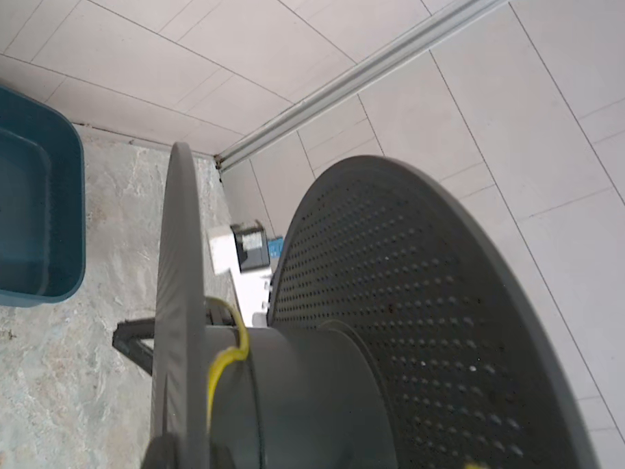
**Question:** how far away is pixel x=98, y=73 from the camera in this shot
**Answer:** 585 mm

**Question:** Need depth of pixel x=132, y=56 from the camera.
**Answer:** 585 mm

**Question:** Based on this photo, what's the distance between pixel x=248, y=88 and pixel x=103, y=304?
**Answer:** 431 mm

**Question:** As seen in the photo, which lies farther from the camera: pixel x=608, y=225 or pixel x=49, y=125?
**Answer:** pixel x=608, y=225

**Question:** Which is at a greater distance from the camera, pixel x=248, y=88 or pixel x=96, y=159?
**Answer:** pixel x=248, y=88

